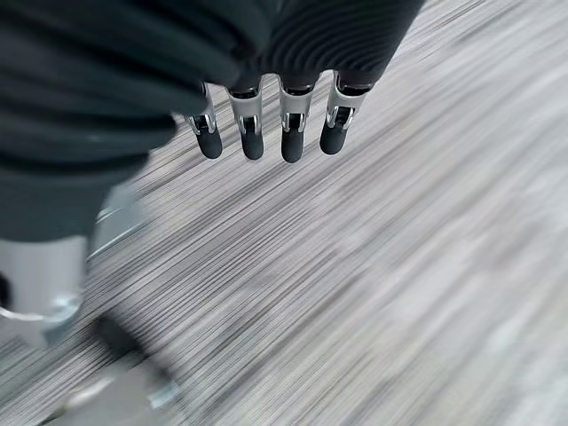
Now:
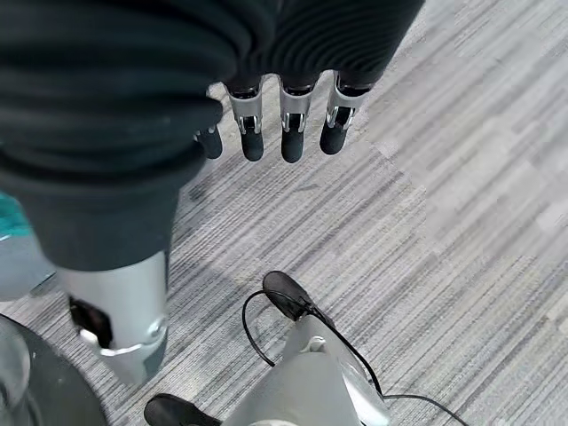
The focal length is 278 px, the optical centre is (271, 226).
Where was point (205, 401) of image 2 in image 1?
out of view
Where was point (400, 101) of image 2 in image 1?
[371, 202]
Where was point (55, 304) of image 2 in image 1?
out of view
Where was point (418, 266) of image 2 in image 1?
[375, 392]
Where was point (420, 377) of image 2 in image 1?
out of view
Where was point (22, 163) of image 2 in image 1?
on the gripper
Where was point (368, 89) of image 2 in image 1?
on the gripper
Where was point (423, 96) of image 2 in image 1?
[393, 200]
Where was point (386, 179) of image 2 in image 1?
[350, 285]
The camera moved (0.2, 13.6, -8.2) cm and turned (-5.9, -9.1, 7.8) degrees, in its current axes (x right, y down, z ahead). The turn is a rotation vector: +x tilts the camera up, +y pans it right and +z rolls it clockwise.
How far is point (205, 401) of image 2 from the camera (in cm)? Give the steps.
Match in image 1: out of view, so can't triangulate
Depth by eye ≈ 55.1 cm
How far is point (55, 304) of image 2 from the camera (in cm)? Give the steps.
Match in image 1: out of view, so can't triangulate
Depth by eye ≈ 58.0 cm
